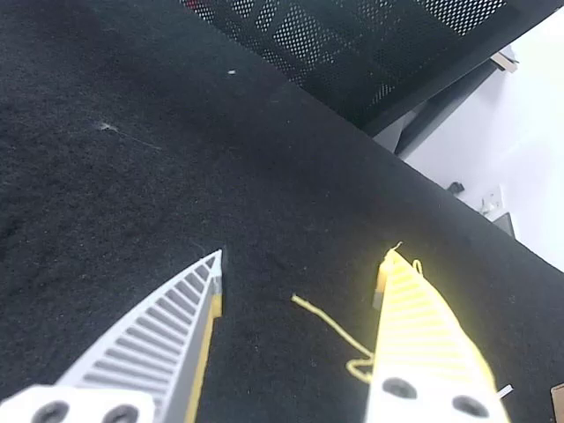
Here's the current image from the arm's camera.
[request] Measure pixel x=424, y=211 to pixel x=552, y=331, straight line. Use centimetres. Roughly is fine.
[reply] 15 centimetres
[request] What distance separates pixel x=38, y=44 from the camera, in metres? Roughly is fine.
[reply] 0.26 metres
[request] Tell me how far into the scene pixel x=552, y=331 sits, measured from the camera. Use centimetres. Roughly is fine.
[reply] 35 centimetres
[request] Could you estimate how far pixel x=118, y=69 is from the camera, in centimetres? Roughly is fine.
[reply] 28 centimetres
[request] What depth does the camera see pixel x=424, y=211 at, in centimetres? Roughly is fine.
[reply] 37 centimetres
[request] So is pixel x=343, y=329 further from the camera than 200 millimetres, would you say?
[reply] yep
